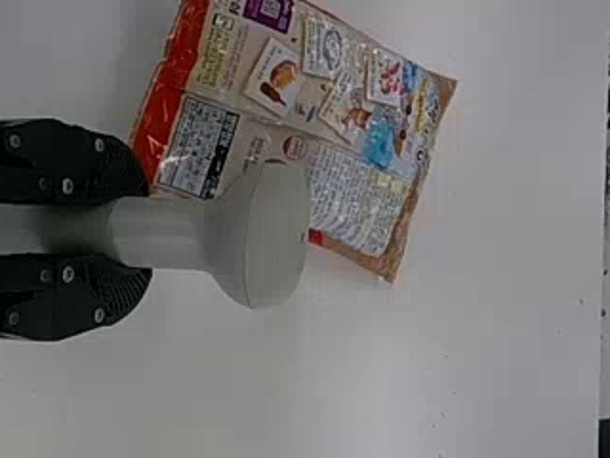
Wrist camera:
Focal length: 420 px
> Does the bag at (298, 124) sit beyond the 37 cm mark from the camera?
No
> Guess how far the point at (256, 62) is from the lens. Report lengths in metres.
About 0.252 m
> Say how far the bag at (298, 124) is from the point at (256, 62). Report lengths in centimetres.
About 4.6 cm
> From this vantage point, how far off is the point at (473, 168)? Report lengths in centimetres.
About 39.9 cm
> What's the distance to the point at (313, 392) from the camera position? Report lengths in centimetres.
About 32.6 cm
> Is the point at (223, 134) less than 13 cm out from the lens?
No
